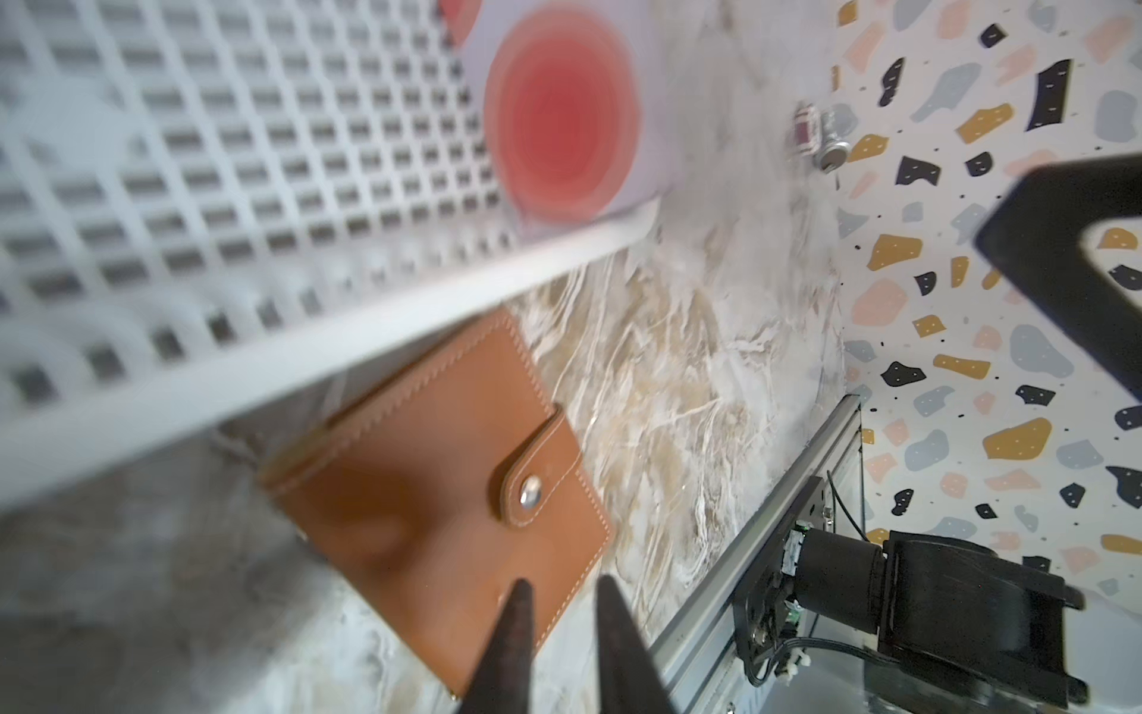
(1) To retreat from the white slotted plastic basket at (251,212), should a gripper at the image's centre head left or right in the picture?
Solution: right
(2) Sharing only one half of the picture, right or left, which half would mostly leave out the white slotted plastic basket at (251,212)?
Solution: right
